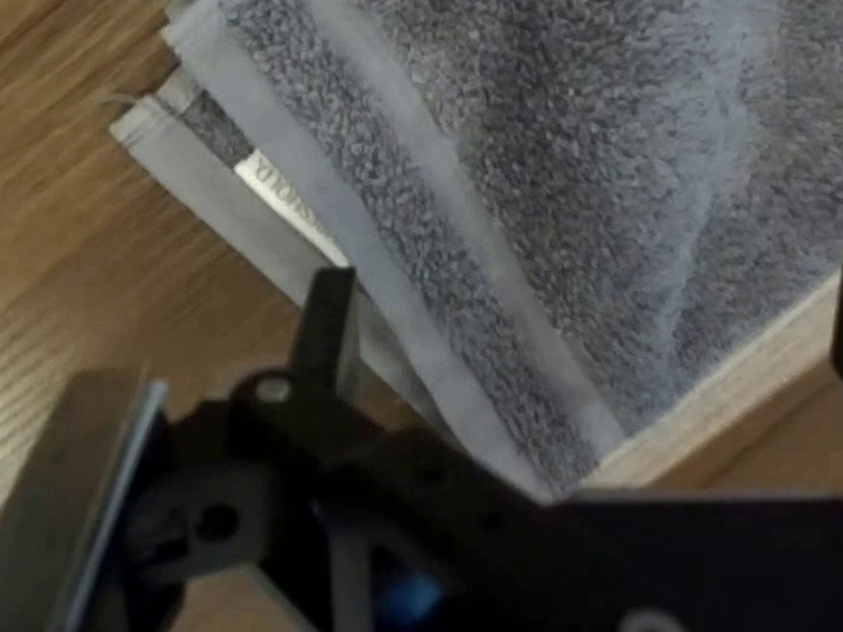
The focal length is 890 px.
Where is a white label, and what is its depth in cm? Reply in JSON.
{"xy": [256, 172], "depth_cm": 22.0}
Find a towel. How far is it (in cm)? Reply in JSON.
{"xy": [574, 42], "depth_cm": 21.9}
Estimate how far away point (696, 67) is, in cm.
22.7
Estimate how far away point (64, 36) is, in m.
0.207
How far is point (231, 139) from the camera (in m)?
0.216
